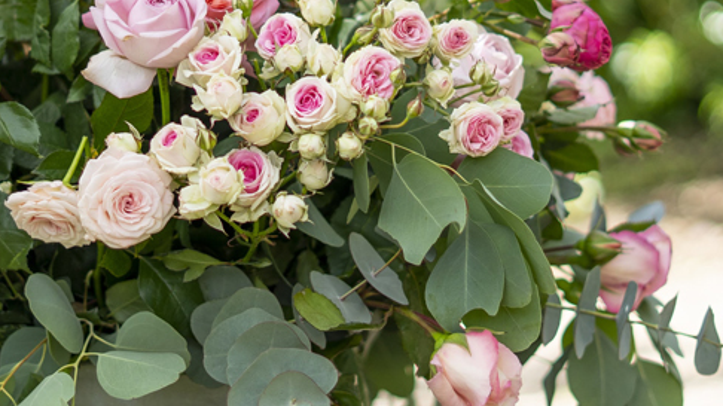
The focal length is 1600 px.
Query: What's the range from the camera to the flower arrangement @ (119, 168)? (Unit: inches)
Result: Depth: 33.6 inches.
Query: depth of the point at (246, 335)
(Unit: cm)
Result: Roughly 87.8 centimeters.
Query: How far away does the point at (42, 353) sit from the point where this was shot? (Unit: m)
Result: That's 0.924 meters.
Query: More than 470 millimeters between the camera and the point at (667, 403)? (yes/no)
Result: Yes
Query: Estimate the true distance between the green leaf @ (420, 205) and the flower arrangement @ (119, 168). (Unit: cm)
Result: I get 16.6 centimeters.
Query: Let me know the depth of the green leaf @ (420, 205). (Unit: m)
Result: Its depth is about 0.872 meters.
